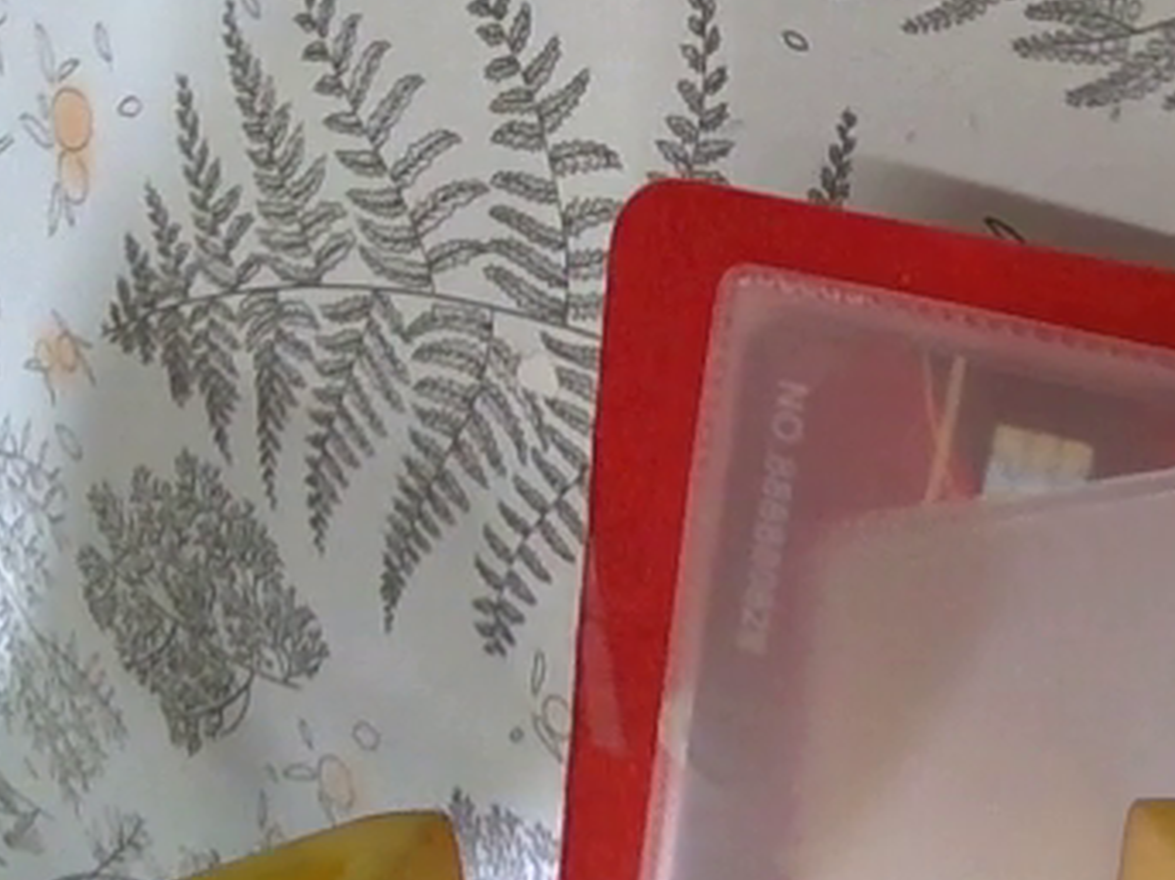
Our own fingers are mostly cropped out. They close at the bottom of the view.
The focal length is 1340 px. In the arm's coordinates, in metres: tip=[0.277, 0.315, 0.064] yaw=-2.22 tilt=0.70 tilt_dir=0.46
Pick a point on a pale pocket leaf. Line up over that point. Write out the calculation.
Pale pocket leaf: pixel (1077, 741)
Going straight down, the gripper lands at: (1022, 707)
Gap right in the image ≈ 0.005 m
Gap up in the image ≈ -0.003 m
Image right, in the arm's axes = (cos(yaw), sin(yaw)) = (cos(-2.22), sin(-2.22)) = (-0.605, -0.797)
Image up, in the arm's axes = (-sin(yaw), cos(yaw)) = (0.797, -0.605)
Move = gap right × image right + gap up × image up = 0.005 × (-0.605, -0.797) + (-0.003) × (0.797, -0.605) = (-0.005, -0.002) m
Goal = tip + move = (0.277, 0.315) + (-0.005, -0.002) = (0.272, 0.313) m
Distance to move = √((-0.005)² + (-0.002)²) = 0.005 m
Lined up before moving (within 0.02 m)? 0.005 < 0.02, so yes
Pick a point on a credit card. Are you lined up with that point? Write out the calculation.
Credit card: pixel (1012, 450)
Going straight down, the gripper lands at: (1022, 707)
Gap right in the image ≈ -0.001 m
Gap up in the image ≈ 0.024 m
Image right, in the arm's axes = (cos(yaw), sin(yaw)) = (cos(-2.22), sin(-2.22)) = (-0.605, -0.797)
Image up, in the arm's axes = (-sin(yaw), cos(yaw)) = (0.797, -0.605)
Move = gap right × image right + gap up × image up = -0.001 × (-0.605, -0.797) + 0.024 × (0.797, -0.605) = (0.020, -0.014) m
Goal = tip + move = (0.277, 0.315) + (0.020, -0.014) = (0.297, 0.301) m
Distance to move = √(0.020² + (-0.014)²) = 0.024 m
Lined up (within 0.02 m)? 0.024 ≥ 0.02, so no
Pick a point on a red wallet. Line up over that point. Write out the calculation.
Red wallet: pixel (666, 398)
Going straight down, the gripper lands at: (1022, 707)
Gap right in the image ≈ -0.028 m
Gap up in the image ≈ 0.029 m
Image right, in the arm's axes = (cos(yaw), sin(yaw)) = (cos(-2.22), sin(-2.22)) = (-0.605, -0.797)
Image up, in the arm's axes = (-sin(yaw), cos(yaw)) = (0.797, -0.605)
Move = gap right × image right + gap up × image up = -0.028 × (-0.605, -0.797) + 0.029 × (0.797, -0.605) = (0.040, 0.005) m
Goal = tip + move = (0.277, 0.315) + (0.040, 0.005) = (0.317, 0.320) m
Distance to move = √(0.040² + 0.005²) = 0.040 m
Lined up before moving (within 0.02 m)? 0.040 ≥ 0.02, so no
